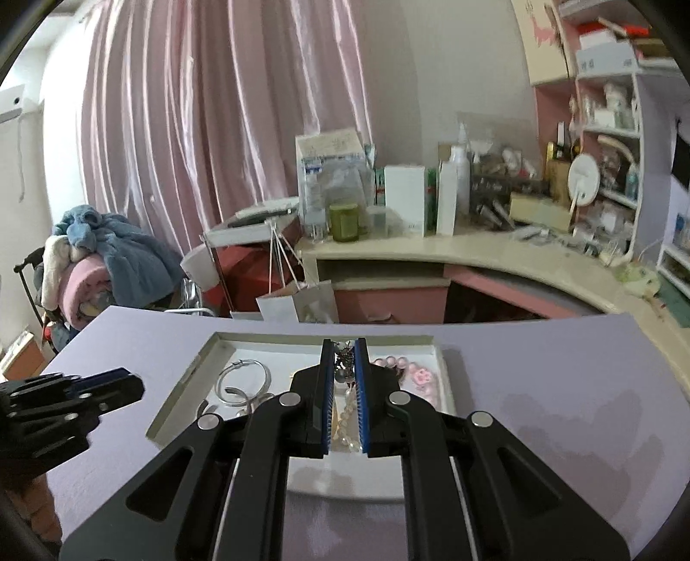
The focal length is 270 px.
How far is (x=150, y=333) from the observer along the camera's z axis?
38.6 cm

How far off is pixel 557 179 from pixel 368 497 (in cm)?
104.0

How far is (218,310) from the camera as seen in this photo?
75.9cm

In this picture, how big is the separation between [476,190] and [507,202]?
119 millimetres

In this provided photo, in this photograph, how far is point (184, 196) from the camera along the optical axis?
93.0 centimetres

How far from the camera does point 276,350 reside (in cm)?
33.0

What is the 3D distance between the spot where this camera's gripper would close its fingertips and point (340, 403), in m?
0.151

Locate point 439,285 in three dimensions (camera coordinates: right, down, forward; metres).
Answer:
(0.251, 0.015, 0.675)

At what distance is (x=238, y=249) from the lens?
82.4 cm

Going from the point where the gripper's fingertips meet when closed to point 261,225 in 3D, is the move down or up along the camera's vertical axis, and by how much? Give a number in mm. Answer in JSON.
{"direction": "up", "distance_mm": 169}

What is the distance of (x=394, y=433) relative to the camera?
0.065m

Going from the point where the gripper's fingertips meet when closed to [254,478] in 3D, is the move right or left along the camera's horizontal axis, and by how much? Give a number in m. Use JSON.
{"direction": "left", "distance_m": 0.021}

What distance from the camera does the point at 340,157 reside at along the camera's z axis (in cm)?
71.5

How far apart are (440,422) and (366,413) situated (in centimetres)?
2.2

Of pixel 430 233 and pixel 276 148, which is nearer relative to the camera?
pixel 430 233

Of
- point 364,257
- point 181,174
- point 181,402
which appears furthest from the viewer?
point 181,174

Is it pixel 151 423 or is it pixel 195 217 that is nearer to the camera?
pixel 151 423

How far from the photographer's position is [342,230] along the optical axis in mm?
671

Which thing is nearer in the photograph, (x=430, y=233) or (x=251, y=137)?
(x=430, y=233)

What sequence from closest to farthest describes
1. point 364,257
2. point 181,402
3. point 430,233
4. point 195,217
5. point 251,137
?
1. point 181,402
2. point 364,257
3. point 430,233
4. point 251,137
5. point 195,217

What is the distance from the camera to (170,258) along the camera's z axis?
3.386 ft

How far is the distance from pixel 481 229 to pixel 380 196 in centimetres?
32.3

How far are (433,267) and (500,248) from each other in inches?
7.69

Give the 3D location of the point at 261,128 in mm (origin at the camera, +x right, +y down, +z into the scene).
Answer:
(-299, -544, 809)

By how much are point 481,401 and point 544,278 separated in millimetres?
398

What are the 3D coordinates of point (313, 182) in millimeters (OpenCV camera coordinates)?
(-78, -244, 630)

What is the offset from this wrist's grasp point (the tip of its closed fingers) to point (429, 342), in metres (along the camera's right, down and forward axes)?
(0.099, 0.037, 0.168)
